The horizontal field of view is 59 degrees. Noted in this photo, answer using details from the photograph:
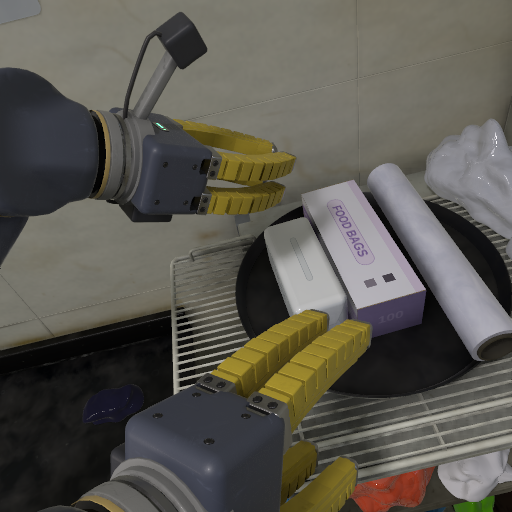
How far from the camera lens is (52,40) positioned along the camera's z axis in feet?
1.663

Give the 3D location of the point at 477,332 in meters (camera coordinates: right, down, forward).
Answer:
(0.207, 0.071, 0.418)

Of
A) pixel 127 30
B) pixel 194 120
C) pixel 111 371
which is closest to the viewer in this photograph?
pixel 127 30

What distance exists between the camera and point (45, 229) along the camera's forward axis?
2.241 ft

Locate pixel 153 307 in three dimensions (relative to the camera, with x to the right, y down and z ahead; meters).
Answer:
(-0.193, 0.097, 0.844)

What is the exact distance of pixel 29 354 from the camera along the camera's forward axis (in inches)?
33.46

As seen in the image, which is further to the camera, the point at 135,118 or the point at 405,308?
the point at 405,308

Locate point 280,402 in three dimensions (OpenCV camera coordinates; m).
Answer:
(0.011, 0.066, 0.201)

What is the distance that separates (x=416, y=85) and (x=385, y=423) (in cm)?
44.5

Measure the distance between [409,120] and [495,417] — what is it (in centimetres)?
41.6

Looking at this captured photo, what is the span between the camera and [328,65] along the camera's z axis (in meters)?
0.577

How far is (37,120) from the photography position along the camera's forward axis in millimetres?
269

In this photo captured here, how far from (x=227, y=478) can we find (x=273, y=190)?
281 millimetres

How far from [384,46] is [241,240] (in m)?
0.321

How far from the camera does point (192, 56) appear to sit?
30.5 centimetres

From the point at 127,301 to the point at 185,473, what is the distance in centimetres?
68.6

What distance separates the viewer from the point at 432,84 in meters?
0.618

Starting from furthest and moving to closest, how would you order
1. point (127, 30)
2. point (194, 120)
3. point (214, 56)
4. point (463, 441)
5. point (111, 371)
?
point (111, 371) > point (194, 120) > point (214, 56) > point (127, 30) > point (463, 441)

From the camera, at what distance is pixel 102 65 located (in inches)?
21.01

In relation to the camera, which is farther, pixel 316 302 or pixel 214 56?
pixel 214 56

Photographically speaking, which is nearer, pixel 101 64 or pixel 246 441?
pixel 246 441

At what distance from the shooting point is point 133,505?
0.517 ft

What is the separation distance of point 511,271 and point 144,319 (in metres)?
0.609
